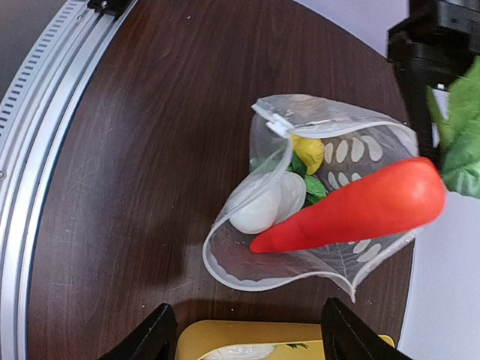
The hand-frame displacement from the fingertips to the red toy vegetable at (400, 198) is 8.4 cm to the right, 2.9 cm up and 4.3 cm forward.
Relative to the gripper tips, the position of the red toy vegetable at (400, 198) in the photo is higher.
